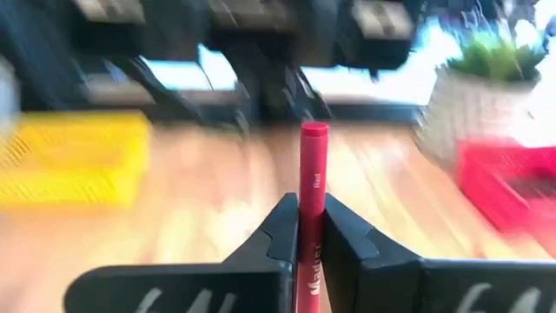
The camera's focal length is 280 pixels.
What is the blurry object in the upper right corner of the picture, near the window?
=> It is a green plant in a pale pot.
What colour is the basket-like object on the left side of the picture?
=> bright yellow
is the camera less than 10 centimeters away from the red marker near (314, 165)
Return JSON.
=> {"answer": true}
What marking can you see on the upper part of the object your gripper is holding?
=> The word "Red" is printed on it in small, light letters.
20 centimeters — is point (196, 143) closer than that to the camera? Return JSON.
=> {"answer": false}
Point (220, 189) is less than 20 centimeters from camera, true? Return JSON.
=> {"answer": false}
